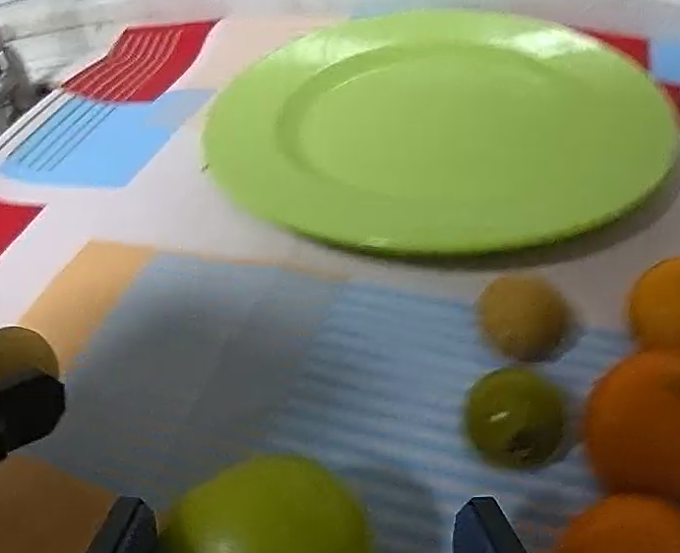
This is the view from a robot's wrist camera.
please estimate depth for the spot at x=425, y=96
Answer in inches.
11.6 in
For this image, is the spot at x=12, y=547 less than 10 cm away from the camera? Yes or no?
No
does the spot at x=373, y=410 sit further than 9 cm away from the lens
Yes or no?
Yes
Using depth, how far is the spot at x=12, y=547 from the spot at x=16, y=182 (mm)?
229 mm
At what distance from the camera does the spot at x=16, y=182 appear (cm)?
31.3 cm
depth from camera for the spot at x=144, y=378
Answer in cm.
19.6 cm
